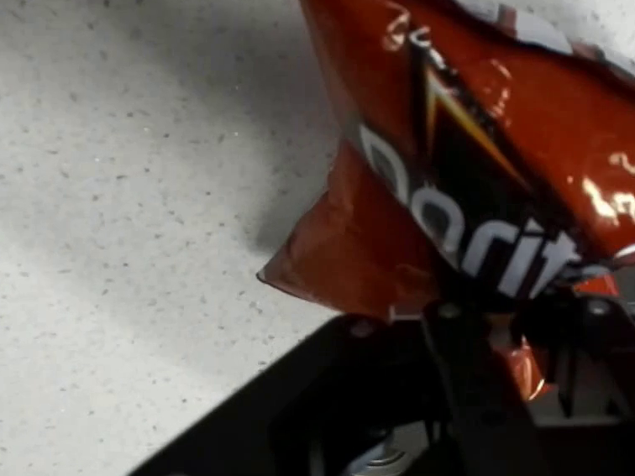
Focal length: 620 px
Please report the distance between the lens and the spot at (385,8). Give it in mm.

~113 mm

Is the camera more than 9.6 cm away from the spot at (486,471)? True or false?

false

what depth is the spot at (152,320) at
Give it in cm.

~27.0 cm

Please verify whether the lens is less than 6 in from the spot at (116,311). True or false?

false

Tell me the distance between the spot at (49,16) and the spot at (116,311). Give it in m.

~0.121 m

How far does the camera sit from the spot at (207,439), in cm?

~9.5 cm

